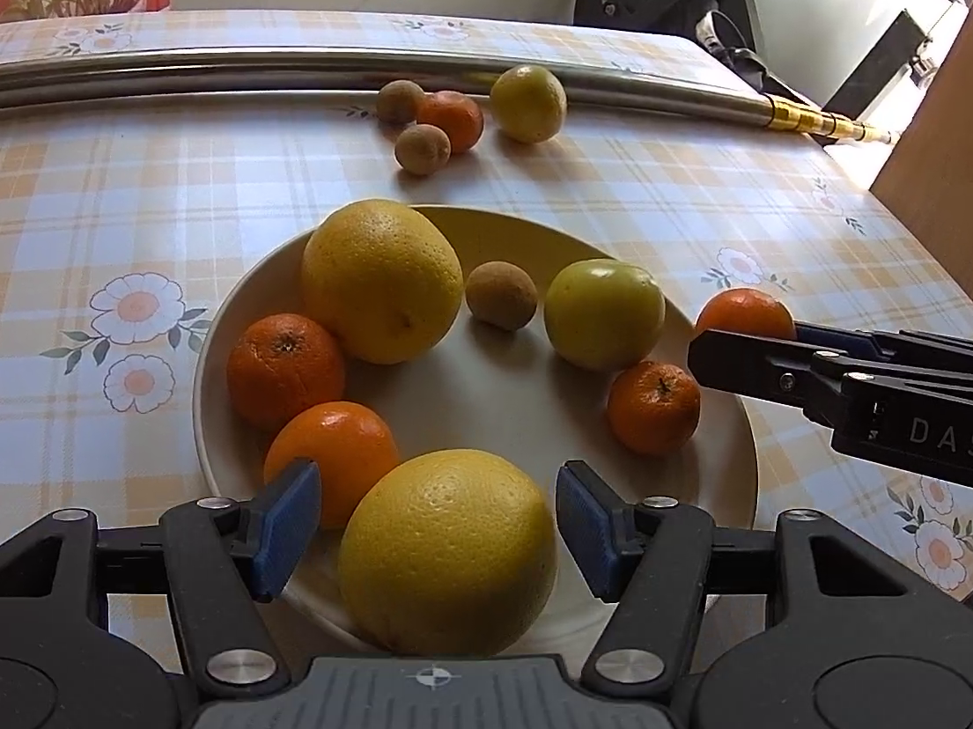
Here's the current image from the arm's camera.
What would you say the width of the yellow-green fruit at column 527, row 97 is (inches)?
1.8 in.

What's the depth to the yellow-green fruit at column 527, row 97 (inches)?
14.2 in.

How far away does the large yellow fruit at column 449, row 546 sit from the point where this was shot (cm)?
13.9 cm.

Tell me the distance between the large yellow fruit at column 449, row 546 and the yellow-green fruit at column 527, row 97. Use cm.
28.8 cm.

